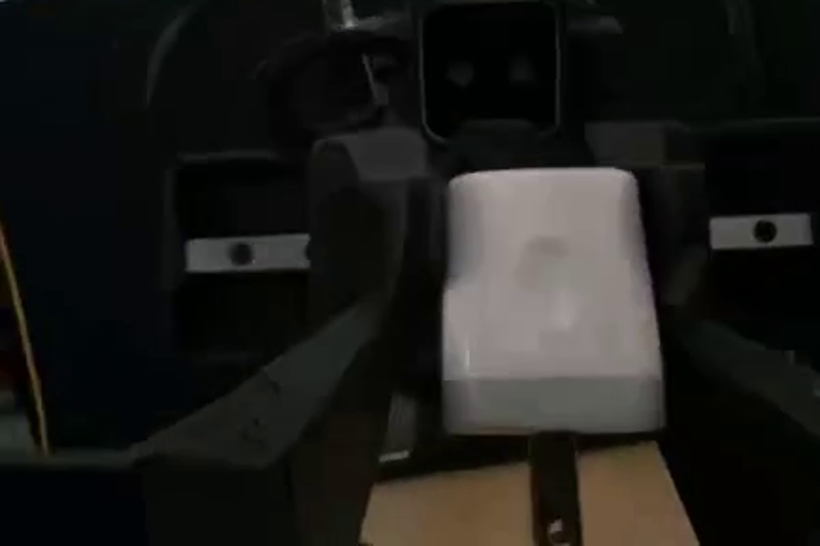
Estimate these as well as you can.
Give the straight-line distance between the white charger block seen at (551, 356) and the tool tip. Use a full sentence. From the end effector fingertips to the white charger block seen at (551, 356) it is 20 mm.
